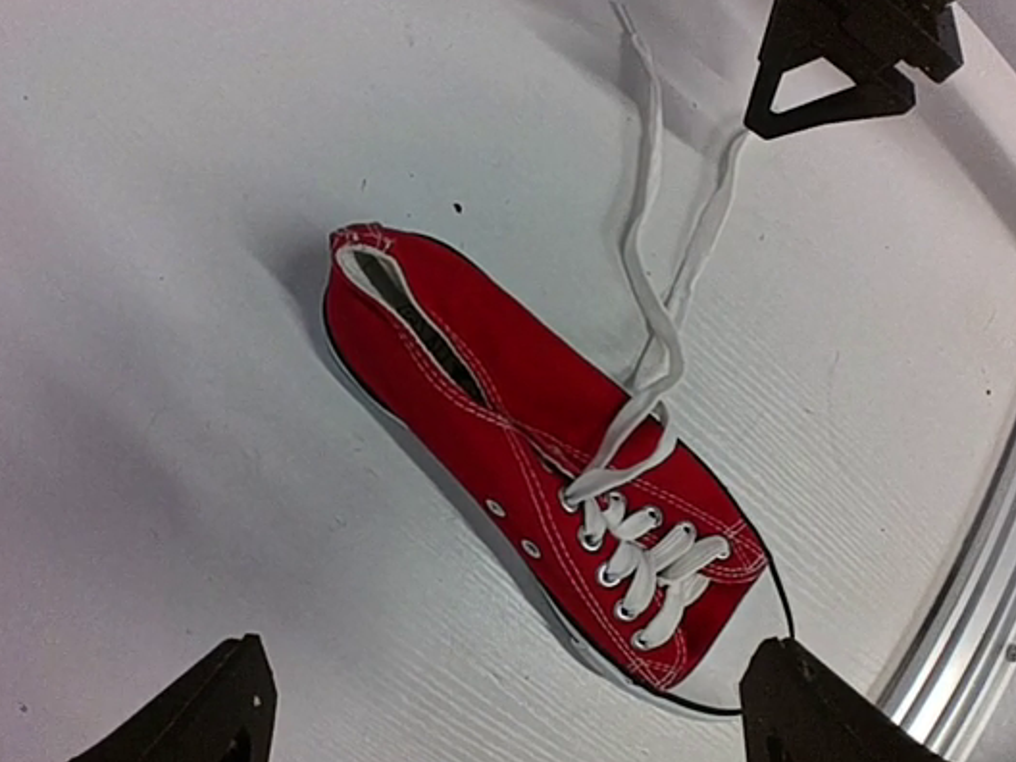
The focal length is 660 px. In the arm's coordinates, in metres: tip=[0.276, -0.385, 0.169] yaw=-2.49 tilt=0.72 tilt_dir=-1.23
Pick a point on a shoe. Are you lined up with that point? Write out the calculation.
Shoe: pixel (630, 543)
Spot straight below the gripper: (413, 566)
Offset right in the image ≈ 0.073 m
Offset up in the image ≈ 0.011 m
Image right, in the arm's axes = (cos(yaw), sin(yaw)) = (cos(-2.49), sin(-2.49)) = (-0.795, -0.606)
Image up, in the arm's axes = (-sin(yaw), cos(yaw)) = (0.606, -0.795)
Move = offset right × image right + offset up × image up = 0.073 × (-0.795, -0.606) + 0.011 × (0.606, -0.795) = (-0.051, -0.053) m
New position = tip + move = (0.276, -0.385) + (-0.051, -0.053) = (0.225, -0.438) m
Distance to move = √((-0.051)² + (-0.053)²) = 0.074 m
Lined up (within 0.02 m)? 0.074 ≥ 0.02, so no
